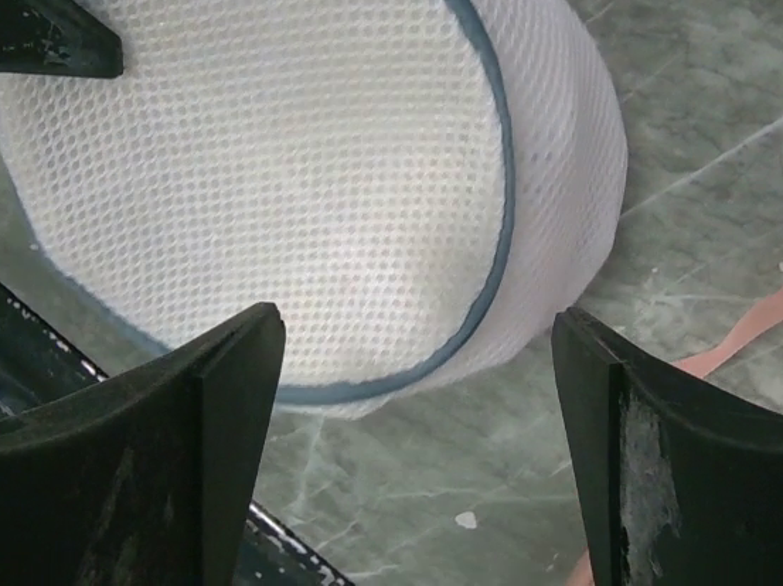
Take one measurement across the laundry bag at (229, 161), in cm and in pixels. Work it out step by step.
Actual span ~ 20.5 cm
Endpoints: (6, 161), (625, 161)
Span in the image = 625 - 6 = 619 px
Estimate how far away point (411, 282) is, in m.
0.18
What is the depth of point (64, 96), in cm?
18.0
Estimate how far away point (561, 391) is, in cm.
13.7
